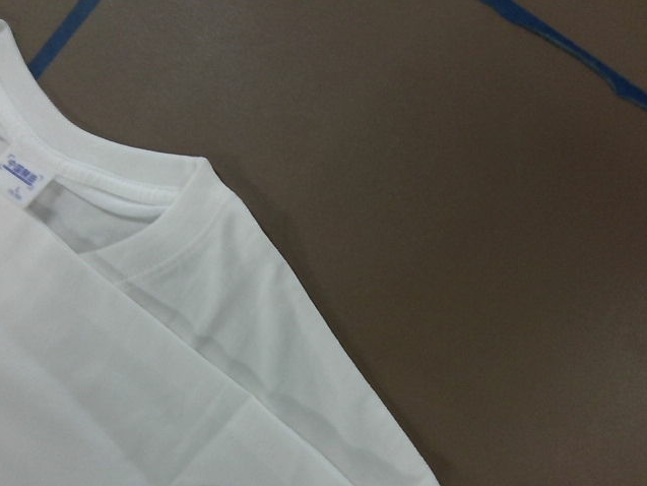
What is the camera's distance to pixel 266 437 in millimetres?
232

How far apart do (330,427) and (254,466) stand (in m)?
0.042

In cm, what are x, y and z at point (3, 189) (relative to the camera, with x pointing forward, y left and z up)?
(24.9, 17.0, 2.8)

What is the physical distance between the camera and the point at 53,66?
0.257 metres

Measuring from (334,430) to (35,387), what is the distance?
157 mm

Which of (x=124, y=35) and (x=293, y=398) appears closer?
(x=293, y=398)

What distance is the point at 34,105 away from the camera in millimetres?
250

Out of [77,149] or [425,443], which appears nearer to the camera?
[425,443]

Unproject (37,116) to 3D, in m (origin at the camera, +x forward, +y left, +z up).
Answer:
(0.249, 0.153, 0.067)

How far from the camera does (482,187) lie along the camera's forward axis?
0.234 metres

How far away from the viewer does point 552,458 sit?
22.1 centimetres

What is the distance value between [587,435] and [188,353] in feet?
0.646

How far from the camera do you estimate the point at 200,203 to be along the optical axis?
240 millimetres

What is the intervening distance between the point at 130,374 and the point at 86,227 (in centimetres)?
8.0

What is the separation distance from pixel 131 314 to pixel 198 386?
0.051m

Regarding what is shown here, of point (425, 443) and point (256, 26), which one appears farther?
point (256, 26)

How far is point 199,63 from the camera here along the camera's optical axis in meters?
0.251

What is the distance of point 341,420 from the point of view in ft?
0.751

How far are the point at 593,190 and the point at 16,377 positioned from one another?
308 millimetres

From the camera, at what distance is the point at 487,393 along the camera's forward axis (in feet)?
0.742

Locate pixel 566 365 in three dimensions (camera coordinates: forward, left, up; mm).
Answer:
(224, -116, -58)
